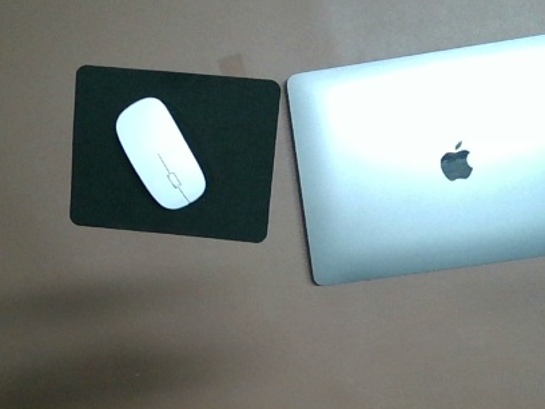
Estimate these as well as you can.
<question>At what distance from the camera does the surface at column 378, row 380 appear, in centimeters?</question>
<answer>54.0 centimeters.</answer>
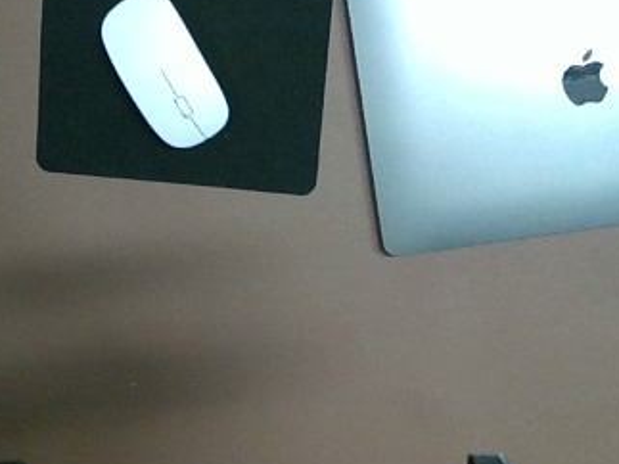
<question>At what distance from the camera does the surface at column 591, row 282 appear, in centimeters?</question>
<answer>54.0 centimeters.</answer>
